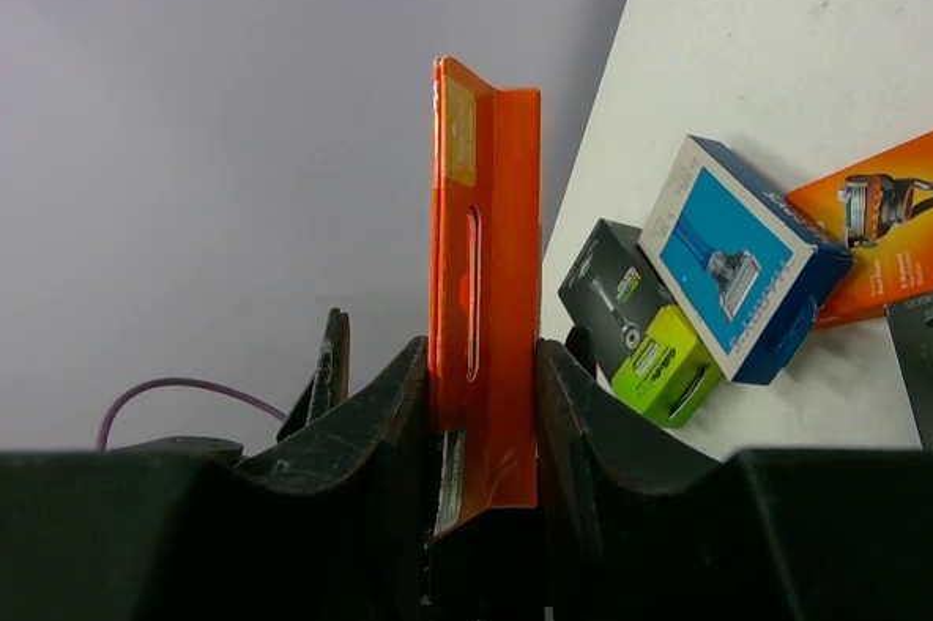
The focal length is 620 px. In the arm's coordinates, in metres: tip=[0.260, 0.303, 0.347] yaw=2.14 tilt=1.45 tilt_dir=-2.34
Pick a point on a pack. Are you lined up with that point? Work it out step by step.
Pack: pixel (486, 252)
Spot straight below the gripper: right of the picture
Gap right in the picture ≈ 0.018 m (measured parallel to the ground, though from here the point appears left of the landing spot)
Gap up in the picture ≈ 0.015 m
Picture right, in the arm's axes = (cos(yaw), sin(yaw)) = (cos(2.14), sin(2.14)) = (-0.539, 0.842)
Picture up, in the arm's axes = (-sin(yaw), cos(yaw)) = (-0.842, -0.539)
Move = gap right × picture right + gap up × picture up = 0.018 × (-0.539, 0.842) + 0.015 × (-0.842, -0.539) = (-0.022, 0.007) m
New position = tip + move = (0.260, 0.303) + (-0.022, 0.007) = (0.238, 0.310) m
Length of the move = √((-0.022)² + 0.007²) = 0.023 m
Lined up (within 0.02 m)? 0.023 ≥ 0.02, so no
